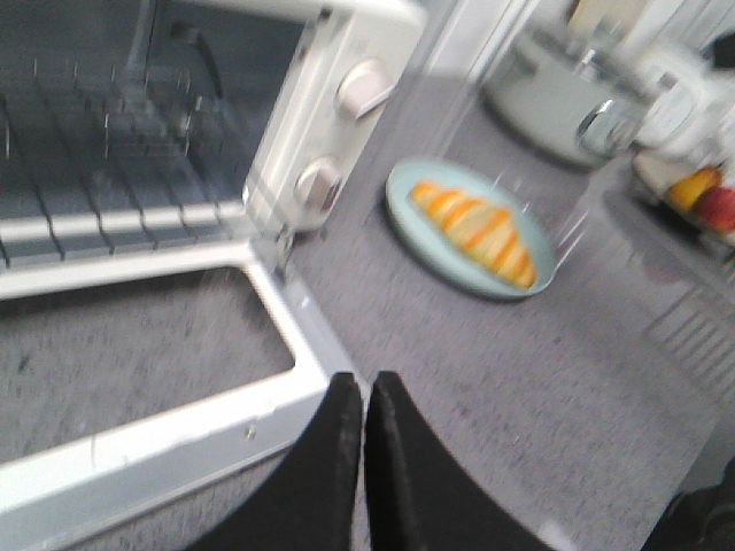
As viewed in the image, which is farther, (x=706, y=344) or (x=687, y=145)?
(x=687, y=145)

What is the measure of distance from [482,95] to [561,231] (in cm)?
32.8

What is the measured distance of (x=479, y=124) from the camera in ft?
2.684

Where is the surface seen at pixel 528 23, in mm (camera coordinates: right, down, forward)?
(233, -329, 824)

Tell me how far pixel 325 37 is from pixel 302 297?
7.15 inches

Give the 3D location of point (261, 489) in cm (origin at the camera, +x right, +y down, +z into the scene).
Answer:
(-1.3, 2.9, 6.9)

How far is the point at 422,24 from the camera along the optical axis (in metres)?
0.358

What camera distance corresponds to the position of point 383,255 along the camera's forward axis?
0.496 meters

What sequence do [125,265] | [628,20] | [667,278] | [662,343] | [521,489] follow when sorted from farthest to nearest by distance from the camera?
[628,20] > [667,278] > [662,343] > [521,489] > [125,265]

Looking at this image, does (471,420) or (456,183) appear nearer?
(471,420)

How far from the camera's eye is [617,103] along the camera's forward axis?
0.760 metres

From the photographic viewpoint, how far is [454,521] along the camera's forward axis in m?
0.064

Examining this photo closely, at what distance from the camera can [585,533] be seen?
0.375 meters

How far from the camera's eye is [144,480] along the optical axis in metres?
0.266

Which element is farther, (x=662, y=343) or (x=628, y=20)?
(x=628, y=20)

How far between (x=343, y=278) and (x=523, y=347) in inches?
6.70

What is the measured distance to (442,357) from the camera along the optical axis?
43.3 cm

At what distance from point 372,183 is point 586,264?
0.270m

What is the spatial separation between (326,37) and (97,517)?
0.268 meters

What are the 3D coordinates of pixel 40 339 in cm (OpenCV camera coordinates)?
(-18.2, 5.0, 31.5)

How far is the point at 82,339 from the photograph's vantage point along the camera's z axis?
0.324 metres

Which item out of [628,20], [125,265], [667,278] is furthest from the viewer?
[628,20]

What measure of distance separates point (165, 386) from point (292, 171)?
158 mm
